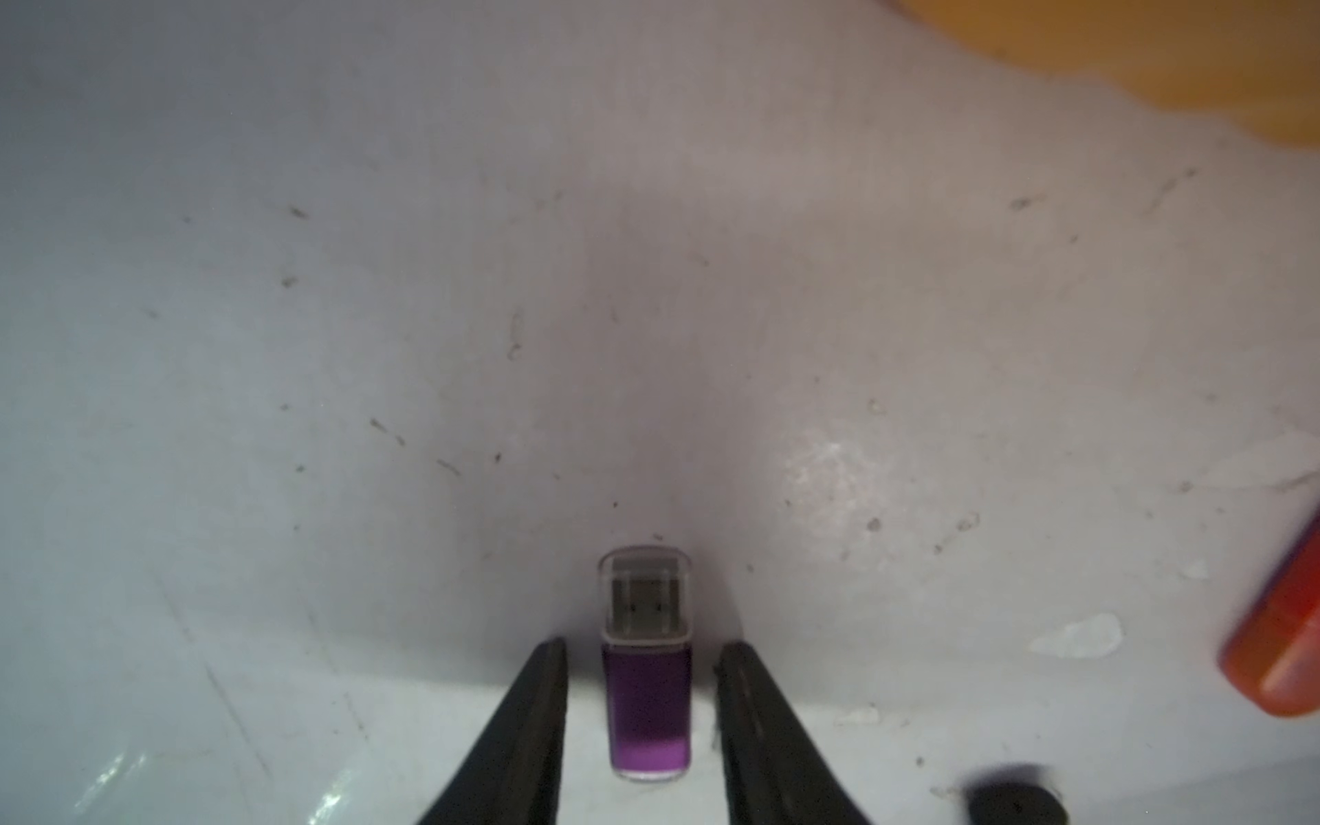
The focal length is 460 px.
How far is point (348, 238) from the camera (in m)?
0.069
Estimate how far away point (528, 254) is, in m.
0.070
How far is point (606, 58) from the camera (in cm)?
6.1
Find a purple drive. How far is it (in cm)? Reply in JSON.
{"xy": [643, 574], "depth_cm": 8.5}
